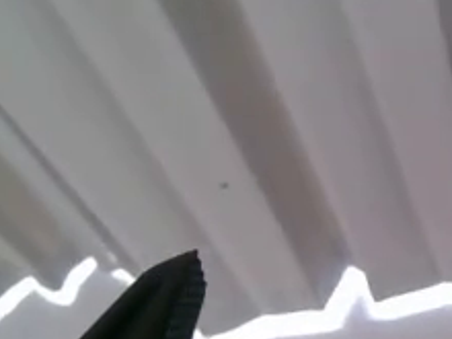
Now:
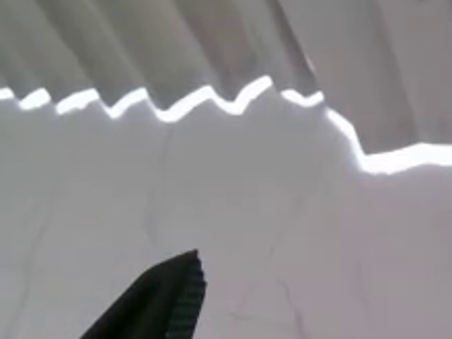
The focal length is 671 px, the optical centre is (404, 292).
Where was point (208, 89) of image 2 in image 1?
[30, 280]
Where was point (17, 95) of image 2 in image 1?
out of view
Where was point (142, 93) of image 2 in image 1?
out of view
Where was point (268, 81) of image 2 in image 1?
[93, 263]
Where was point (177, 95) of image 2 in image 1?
out of view
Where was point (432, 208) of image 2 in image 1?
out of view
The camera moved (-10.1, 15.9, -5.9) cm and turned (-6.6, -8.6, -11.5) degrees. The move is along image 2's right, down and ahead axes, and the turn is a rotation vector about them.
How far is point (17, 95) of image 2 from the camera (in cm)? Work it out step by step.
Match in image 1: out of view, so can't triangulate
Depth ≈ 190.2 cm
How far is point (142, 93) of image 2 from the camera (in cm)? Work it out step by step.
Match in image 1: out of view, so can't triangulate
Depth ≈ 177.2 cm
